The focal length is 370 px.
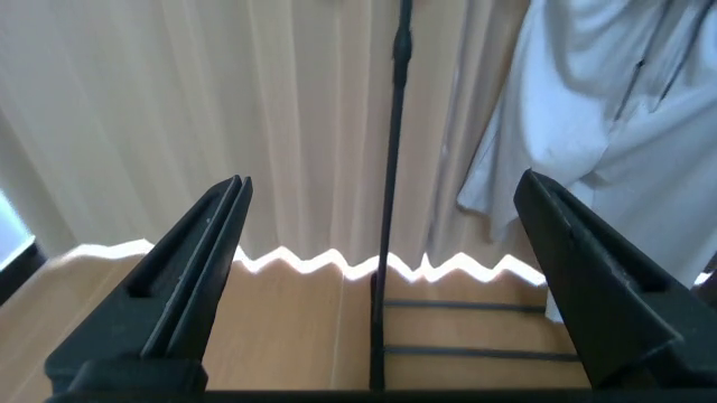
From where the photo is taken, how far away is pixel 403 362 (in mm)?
1089

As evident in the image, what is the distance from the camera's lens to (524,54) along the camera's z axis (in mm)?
839

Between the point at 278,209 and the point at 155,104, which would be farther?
the point at 278,209

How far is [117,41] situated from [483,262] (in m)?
1.301

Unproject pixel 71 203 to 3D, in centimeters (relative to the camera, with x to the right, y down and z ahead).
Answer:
(-101.3, -0.2, 127.7)

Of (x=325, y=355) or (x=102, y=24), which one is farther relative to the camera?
(x=325, y=355)

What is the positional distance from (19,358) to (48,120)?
2.420 ft

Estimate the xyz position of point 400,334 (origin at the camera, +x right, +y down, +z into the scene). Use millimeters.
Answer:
(139, 419, 1169)

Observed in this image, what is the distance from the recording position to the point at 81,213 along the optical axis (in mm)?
1308

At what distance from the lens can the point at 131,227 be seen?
1.339m

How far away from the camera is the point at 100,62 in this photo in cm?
92.7

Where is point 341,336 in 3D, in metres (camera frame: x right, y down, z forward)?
(-0.051, 0.423, 1.160)

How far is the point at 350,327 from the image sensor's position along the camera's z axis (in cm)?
118.3

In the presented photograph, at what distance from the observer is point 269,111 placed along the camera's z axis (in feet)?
3.318

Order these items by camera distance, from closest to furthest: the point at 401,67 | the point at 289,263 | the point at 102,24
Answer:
the point at 401,67 < the point at 102,24 < the point at 289,263

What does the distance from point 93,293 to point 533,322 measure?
1.529 m

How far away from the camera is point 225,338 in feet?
3.807

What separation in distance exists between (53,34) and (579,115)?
1.288 meters

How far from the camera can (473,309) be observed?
1.236 metres

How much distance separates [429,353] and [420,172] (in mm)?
550

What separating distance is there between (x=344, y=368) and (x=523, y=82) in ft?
3.004

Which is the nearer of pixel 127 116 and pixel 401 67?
pixel 401 67

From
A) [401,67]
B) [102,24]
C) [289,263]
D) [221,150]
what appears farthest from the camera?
[289,263]
